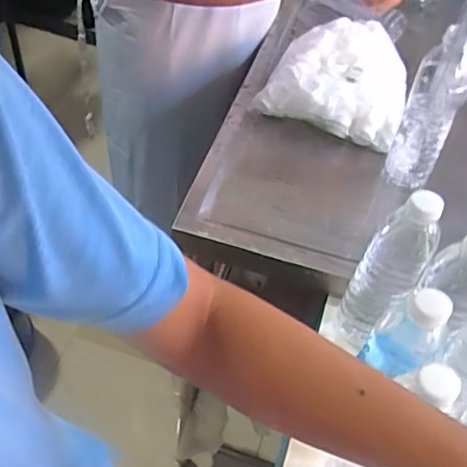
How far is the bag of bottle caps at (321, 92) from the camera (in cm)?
84.9
